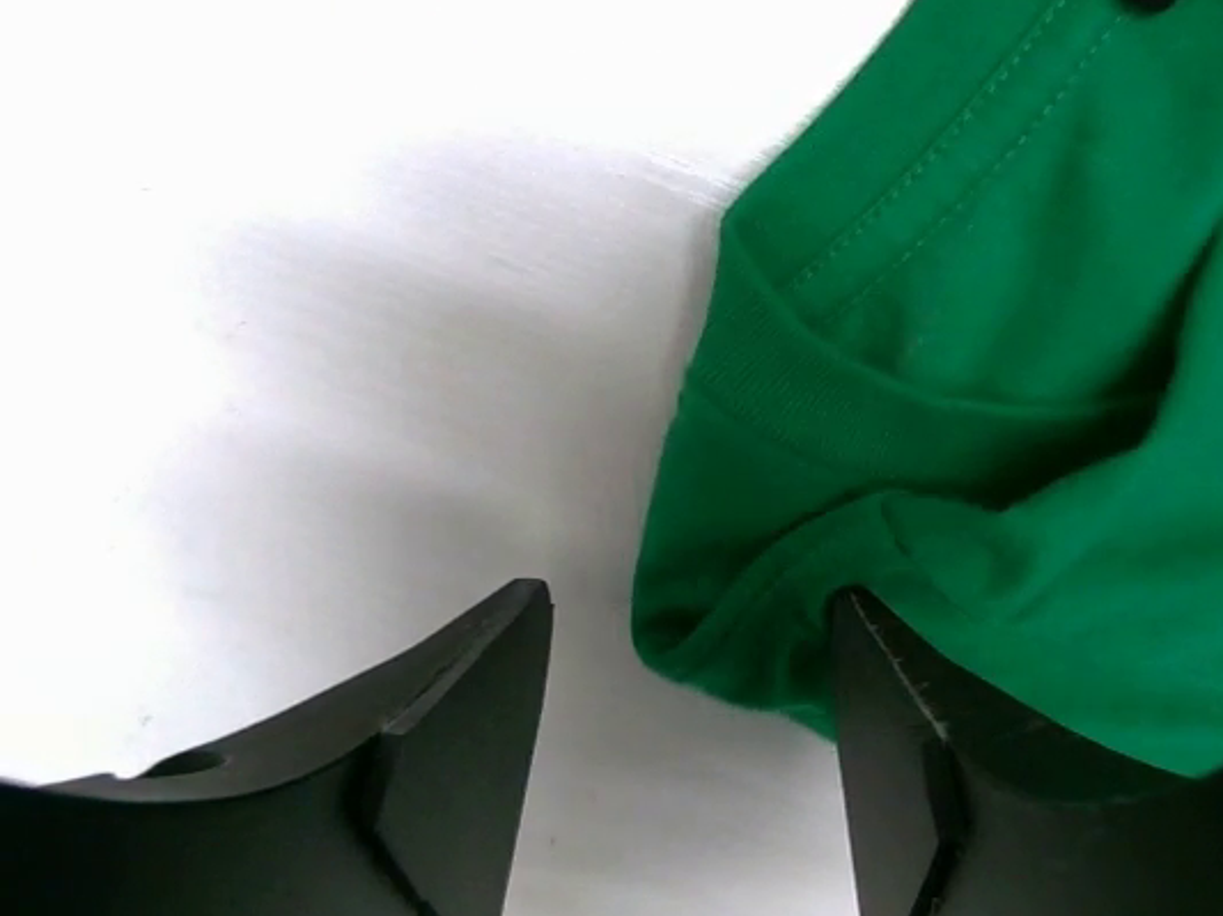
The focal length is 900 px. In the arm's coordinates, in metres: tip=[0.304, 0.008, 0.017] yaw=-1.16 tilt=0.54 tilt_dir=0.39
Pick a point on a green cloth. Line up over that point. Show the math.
Green cloth: pixel (1079, 366)
Where the gripper would land: (684, 598)
Offset right in the image ≈ 0.061 m
Offset up in the image ≈ 0.040 m
Image right, in the arm's axes = (cos(yaw), sin(yaw)) = (cos(-1.16), sin(-1.16)) = (0.399, -0.917)
Image up, in the arm's axes = (-sin(yaw), cos(yaw)) = (0.917, 0.399)
Move = offset right × image right + offset up × image up = 0.061 × (0.399, -0.917) + 0.040 × (0.917, 0.399) = (0.061, -0.040) m
Goal = tip + move = (0.304, 0.008) + (0.061, -0.040) = (0.365, -0.032) m
Length of the move = √(0.061² + (-0.040)²) = 0.073 m
Lined up before moving (within 0.02 m)? 0.073 ≥ 0.02, so no
